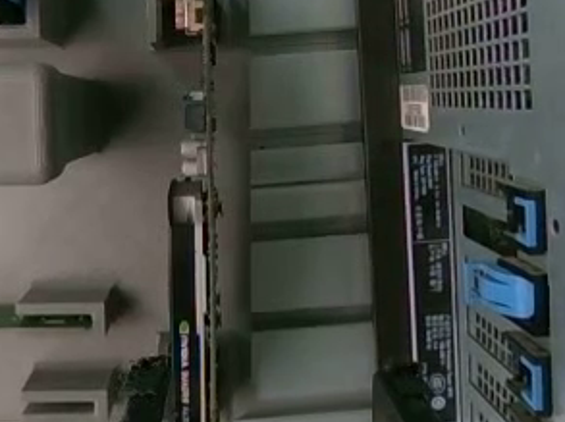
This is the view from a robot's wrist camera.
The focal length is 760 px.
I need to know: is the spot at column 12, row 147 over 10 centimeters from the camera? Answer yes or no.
Yes

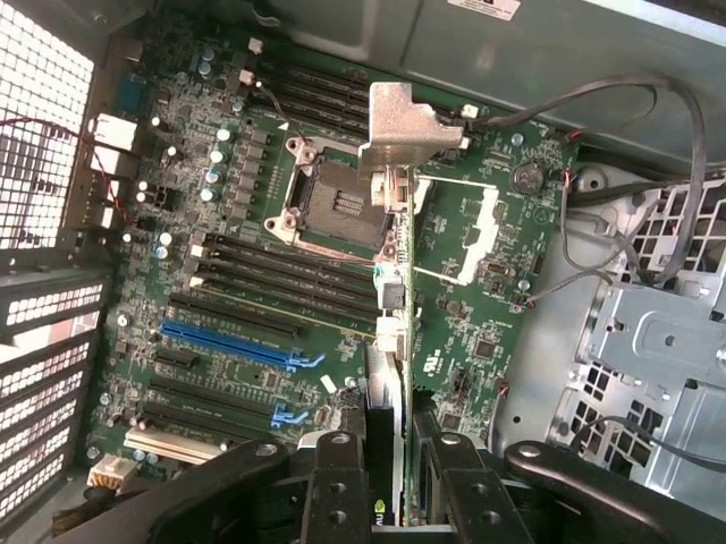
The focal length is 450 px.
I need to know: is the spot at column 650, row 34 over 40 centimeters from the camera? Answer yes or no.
No

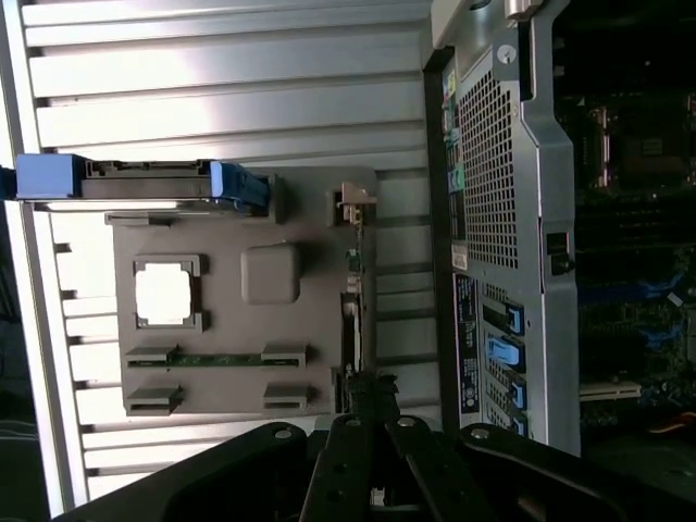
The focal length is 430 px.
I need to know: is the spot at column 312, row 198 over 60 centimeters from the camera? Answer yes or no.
No

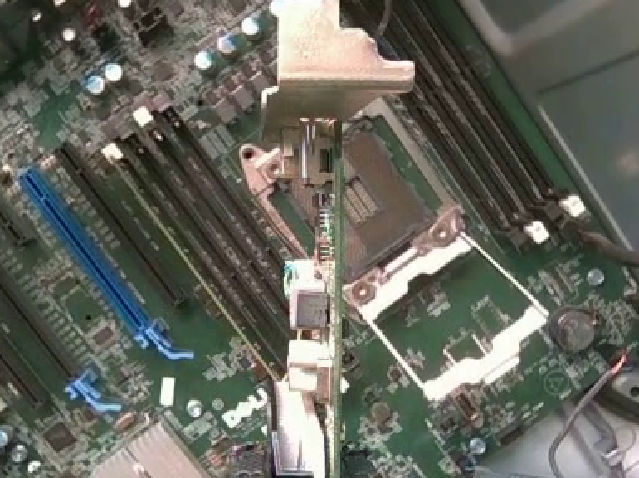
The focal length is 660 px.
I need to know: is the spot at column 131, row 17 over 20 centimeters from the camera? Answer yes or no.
Yes

